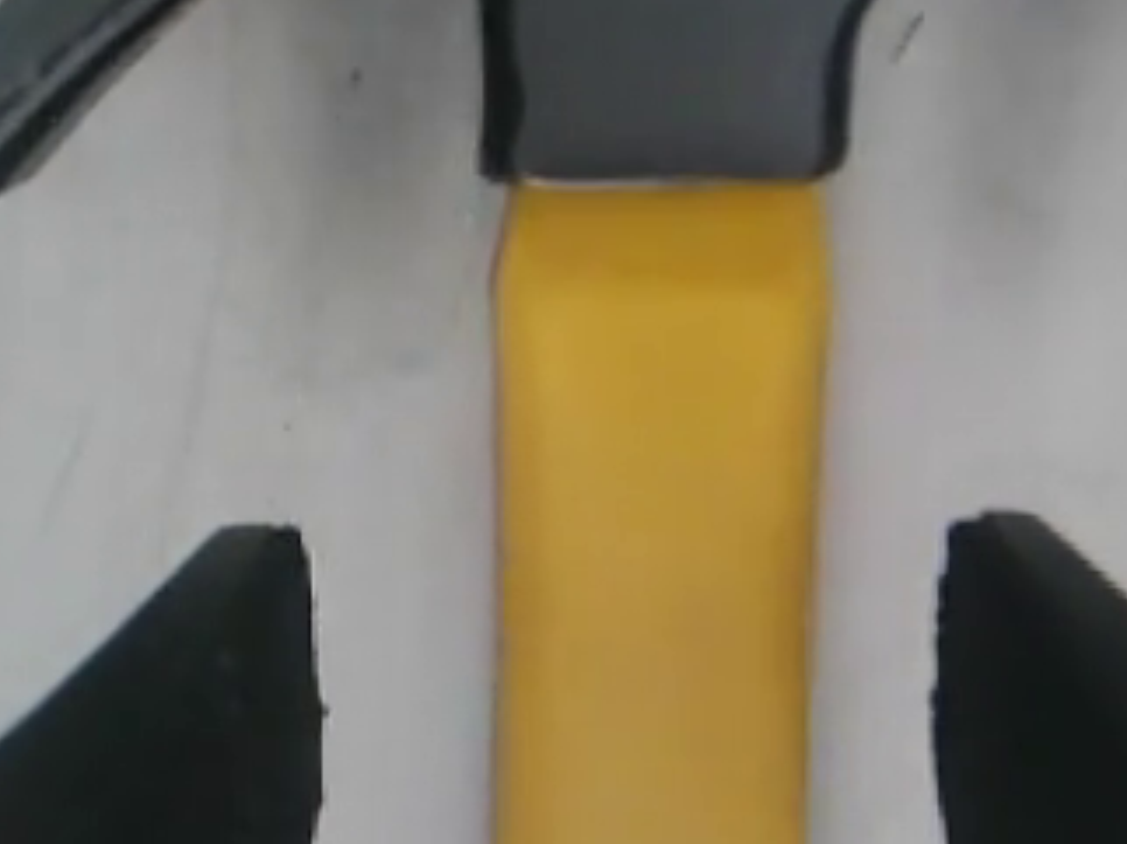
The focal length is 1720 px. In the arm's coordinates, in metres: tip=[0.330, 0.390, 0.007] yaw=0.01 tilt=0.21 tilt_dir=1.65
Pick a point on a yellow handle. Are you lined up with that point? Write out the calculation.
Yellow handle: pixel (659, 450)
Spot straight below the gripper: (630, 625)
Offset right in the picture ≈ 0.002 m
Offset up in the picture ≈ 0.013 m
Picture right, in the arm's axes = (cos(yaw), sin(yaw)) = (cos(0.01), sin(0.01)) = (1.000, 0.010)
Picture up, in the arm's axes = (-sin(yaw), cos(yaw)) = (-0.010, 1.000)
Move = offset right × picture right + offset up × picture up = 0.002 × (1.000, 0.010) + 0.013 × (-0.010, 1.000) = (0.002, 0.013) m
Target = tip + move = (0.330, 0.390) + (0.002, 0.013) = (0.332, 0.403) m
Distance to move = √(0.002² + 0.013²) = 0.013 m
Lined up (within 0.02 m)? 0.013 < 0.02, so yes
